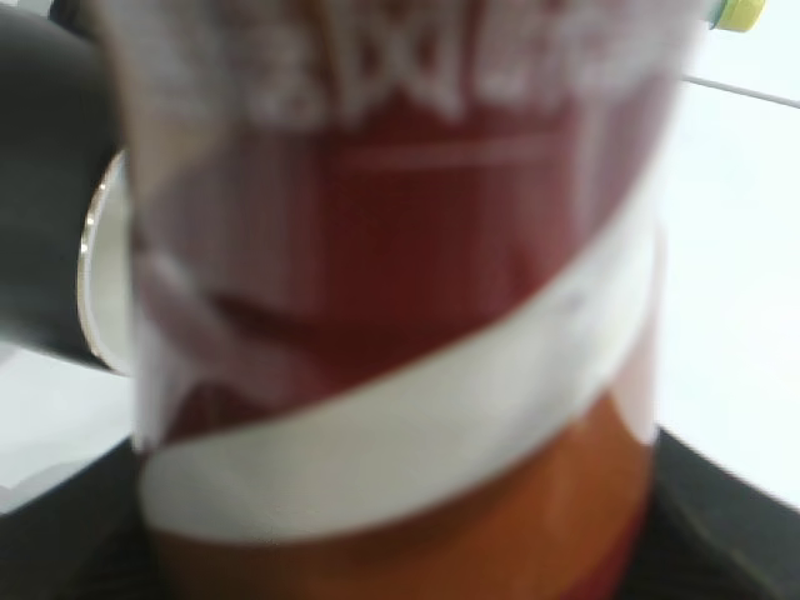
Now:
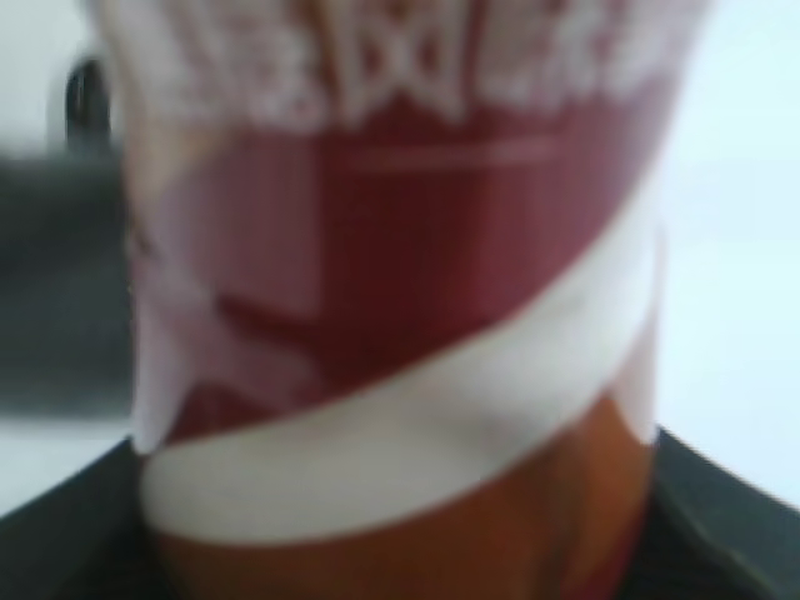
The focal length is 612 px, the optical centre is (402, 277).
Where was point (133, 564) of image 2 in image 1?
on the gripper
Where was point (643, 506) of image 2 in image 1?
on the gripper
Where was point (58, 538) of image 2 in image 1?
on the gripper
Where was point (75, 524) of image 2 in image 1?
on the gripper
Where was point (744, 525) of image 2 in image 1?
on the gripper
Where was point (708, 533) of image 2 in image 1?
on the gripper
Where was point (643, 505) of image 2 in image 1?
on the gripper
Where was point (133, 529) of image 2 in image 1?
on the gripper
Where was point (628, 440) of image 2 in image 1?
on the gripper
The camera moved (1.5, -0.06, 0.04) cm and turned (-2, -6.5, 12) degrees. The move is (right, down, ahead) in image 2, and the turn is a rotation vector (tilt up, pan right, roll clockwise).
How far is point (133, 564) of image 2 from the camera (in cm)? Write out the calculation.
Match in image 1: it moves with the camera, so can't triangulate
Depth ≈ 6.5 cm
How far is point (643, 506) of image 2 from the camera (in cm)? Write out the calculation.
Match in image 1: it moves with the camera, so can't triangulate
Depth ≈ 7.2 cm
